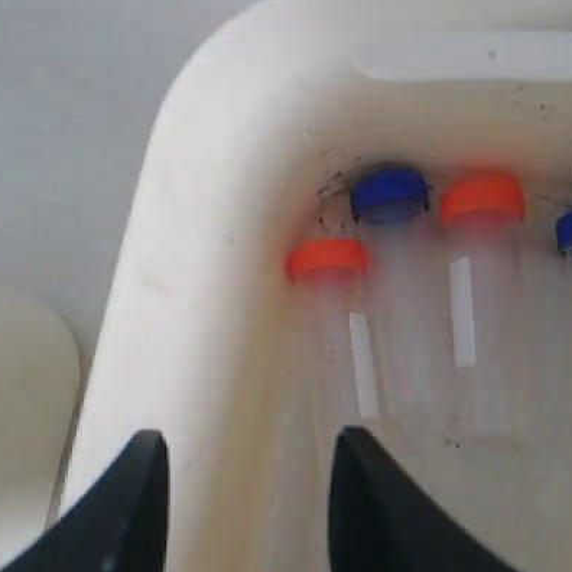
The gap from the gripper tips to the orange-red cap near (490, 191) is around 22 cm.
